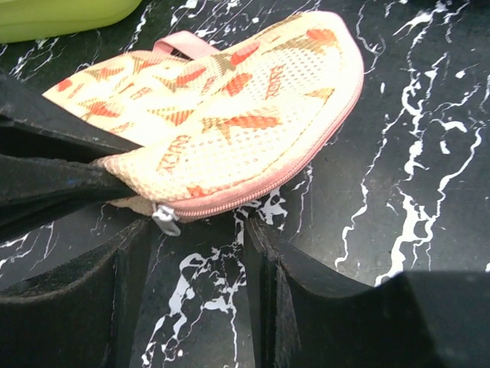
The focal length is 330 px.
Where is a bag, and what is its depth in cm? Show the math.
Position in the image: (233, 114)
Edge pixels: (101, 165), (357, 47)
Apparent size = sqrt((357 - 101)^2 + (165 - 47)^2) = 282 px
Actual size ≈ 11.8 cm
Depth = focal length * actual size / apparent size = 330 * 11.8 / 282 = 13.8 cm
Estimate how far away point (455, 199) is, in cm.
23.8
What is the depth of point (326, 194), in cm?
26.1
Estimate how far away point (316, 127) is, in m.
0.122
